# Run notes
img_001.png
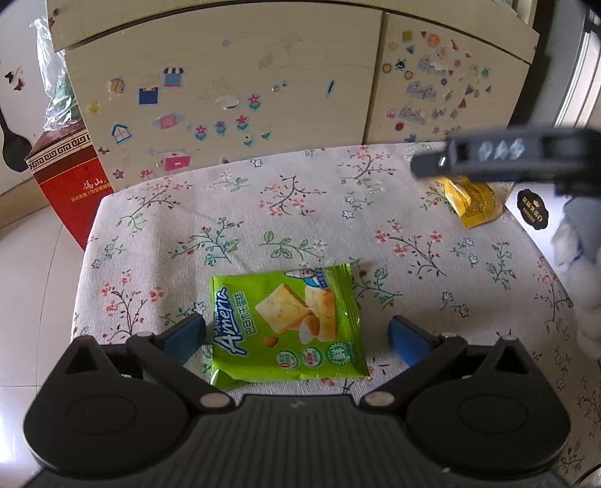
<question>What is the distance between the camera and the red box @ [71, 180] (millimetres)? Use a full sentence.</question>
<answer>Seen from the camera, the red box @ [71, 180] lies at a depth of 343 mm.</answer>
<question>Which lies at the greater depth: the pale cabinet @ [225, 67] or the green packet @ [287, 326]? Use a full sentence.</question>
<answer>From the camera's viewpoint, the farther of the pale cabinet @ [225, 67] and the green packet @ [287, 326] is the pale cabinet.</answer>
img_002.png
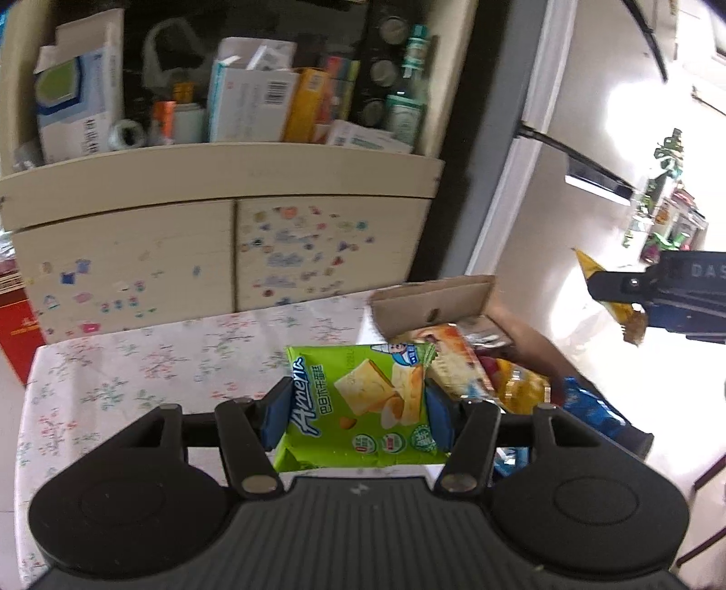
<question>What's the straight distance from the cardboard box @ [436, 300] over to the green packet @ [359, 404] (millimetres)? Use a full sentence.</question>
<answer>Measured in 3D, the distance from the cardboard box @ [436, 300] to the green packet @ [359, 404] is 258 mm.</answer>
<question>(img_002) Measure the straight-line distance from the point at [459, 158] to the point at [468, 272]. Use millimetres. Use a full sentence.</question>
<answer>The straight-line distance between the point at [459, 158] and the point at [468, 272] is 186 mm.</answer>
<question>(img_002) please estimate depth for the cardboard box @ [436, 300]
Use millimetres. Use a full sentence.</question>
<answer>The camera sees the cardboard box @ [436, 300] at a depth of 371 mm.</answer>
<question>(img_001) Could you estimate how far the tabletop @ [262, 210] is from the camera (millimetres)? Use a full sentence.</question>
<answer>From where the picture was taken, the tabletop @ [262, 210] is about 210 mm away.</answer>
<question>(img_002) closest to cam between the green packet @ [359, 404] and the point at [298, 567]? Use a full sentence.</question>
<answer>For the green packet @ [359, 404] versus the point at [298, 567], closer to the camera is the point at [298, 567].</answer>
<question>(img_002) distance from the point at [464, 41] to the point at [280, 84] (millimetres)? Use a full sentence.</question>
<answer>The 3D distance between the point at [464, 41] and the point at [280, 84] comes to 258 mm.</answer>
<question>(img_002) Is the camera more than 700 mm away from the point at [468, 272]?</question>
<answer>no</answer>
